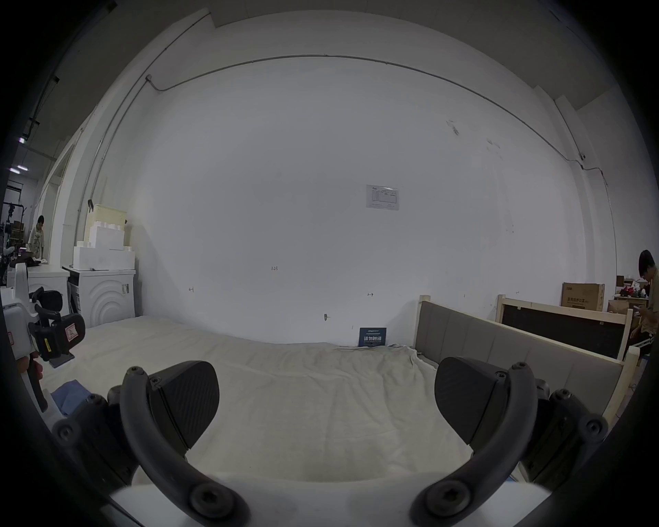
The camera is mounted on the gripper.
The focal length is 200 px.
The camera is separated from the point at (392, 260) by 1.21 m.
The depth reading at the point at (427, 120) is 1.25 m.
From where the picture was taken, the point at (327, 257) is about 1.21 m away.
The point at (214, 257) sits 1.19 m from the camera.
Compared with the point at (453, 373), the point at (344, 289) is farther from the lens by 1.13 m.
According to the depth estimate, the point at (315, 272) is 1.20 m from the camera.
